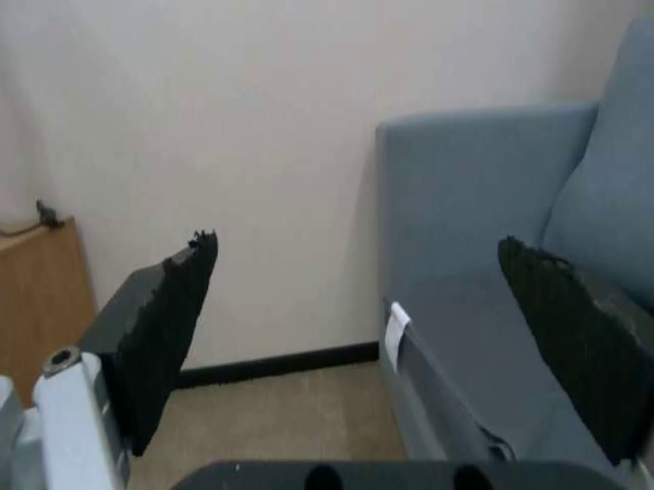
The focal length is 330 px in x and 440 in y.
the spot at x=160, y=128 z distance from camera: 868 mm
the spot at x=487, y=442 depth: 379 mm
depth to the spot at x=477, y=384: 455 mm
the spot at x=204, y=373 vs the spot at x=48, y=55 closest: The spot at x=48, y=55
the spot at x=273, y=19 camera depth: 841 mm
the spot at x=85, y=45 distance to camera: 811 mm
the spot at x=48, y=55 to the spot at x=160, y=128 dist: 279 mm
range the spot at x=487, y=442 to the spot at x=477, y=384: 84 mm
